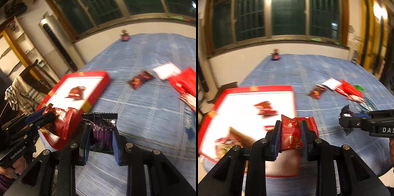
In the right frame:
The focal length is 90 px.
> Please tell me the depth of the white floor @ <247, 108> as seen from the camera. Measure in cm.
25.1 centimeters.
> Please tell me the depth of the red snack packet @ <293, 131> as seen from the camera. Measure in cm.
11.0 centimeters.
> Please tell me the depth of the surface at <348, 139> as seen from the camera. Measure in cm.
19.5 centimeters.
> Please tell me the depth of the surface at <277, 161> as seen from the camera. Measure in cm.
14.5 centimeters.
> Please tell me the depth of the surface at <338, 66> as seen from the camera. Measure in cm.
49.7 centimeters.
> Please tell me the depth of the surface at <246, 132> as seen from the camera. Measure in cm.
19.1 centimeters.
